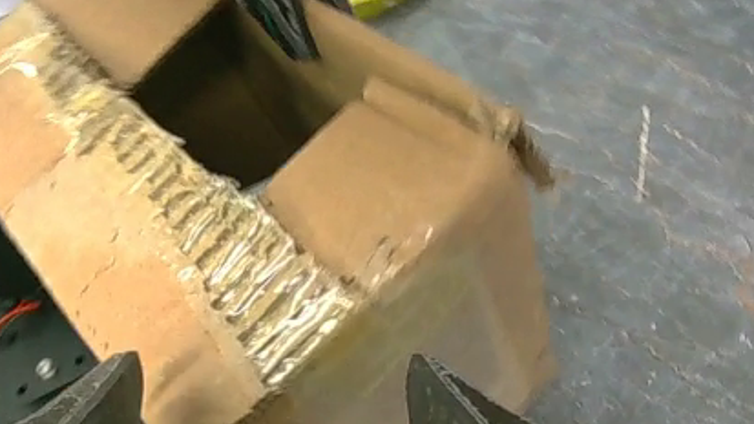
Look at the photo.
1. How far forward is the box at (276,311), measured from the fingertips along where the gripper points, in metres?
0.015m along the approach axis.
